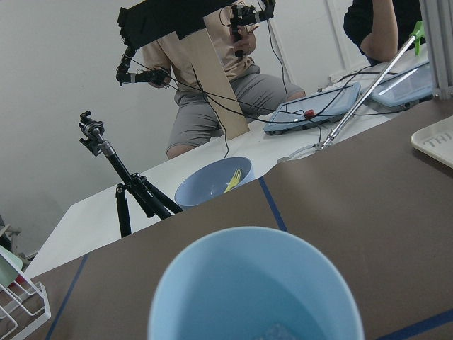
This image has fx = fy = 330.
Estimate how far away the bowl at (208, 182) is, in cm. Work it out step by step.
Real span ≈ 19.4 cm
Edge pixels: (175, 197), (251, 162)
Span in the image = sqrt((251 - 175)^2 + (197 - 162)^2) = 84 px
Distance = focal length * real span / span in the image = 330 * 19.4 / 84 = 76.2 cm
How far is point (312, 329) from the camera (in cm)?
19.1
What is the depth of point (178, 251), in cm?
55.7
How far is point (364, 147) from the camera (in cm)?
58.7
